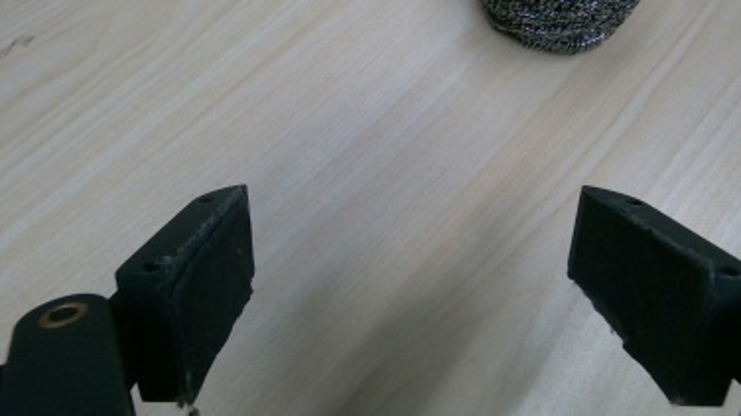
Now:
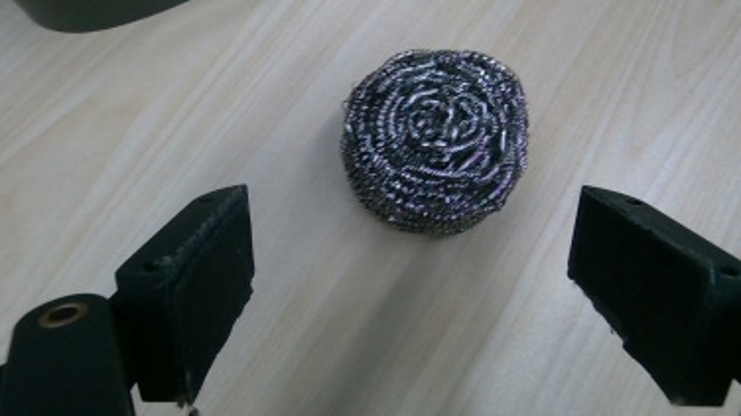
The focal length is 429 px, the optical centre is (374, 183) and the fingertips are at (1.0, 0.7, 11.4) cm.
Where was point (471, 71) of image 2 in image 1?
out of view
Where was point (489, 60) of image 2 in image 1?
out of view
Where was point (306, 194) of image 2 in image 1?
[435, 7]
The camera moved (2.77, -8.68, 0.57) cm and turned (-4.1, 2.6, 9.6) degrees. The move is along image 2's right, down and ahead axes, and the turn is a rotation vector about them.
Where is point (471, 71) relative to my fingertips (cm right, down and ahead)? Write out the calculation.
Match in image 1: out of view, so can't triangulate
Depth by eye ≈ 12.8 cm
Right of the camera = (x − centre x) × depth / focal length = (471 − 374) × 12.8 / 429 = 2.9 cm
Down from the camera = (y − centre y) × depth / focal length = (71 − 183) × 12.8 / 429 = -3.3 cm
From the fingertips = (right, down, depth) − fingertips = (2.9, -3.3, 12.8) − (1.0, 0.7, 11.4) = (1.9, -4.0, 1.4) cm
Is that point where the fingertips would close? no
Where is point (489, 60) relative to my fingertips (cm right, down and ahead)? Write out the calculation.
Match in image 1: out of view, so can't triangulate
Depth by eye ≈ 13.0 cm
Right of the camera = (x − centre x) × depth / focal length = (489 − 374) × 13.0 / 429 = 3.5 cm
Down from the camera = (y − centre y) × depth / focal length = (60 − 183) × 13.0 / 429 = -3.7 cm
From the fingertips = (right, down, depth) − fingertips = (3.5, -3.7, 13.0) − (1.0, 0.7, 11.4) = (2.5, -4.4, 1.6) cm
Is that point where the fingertips would close? no
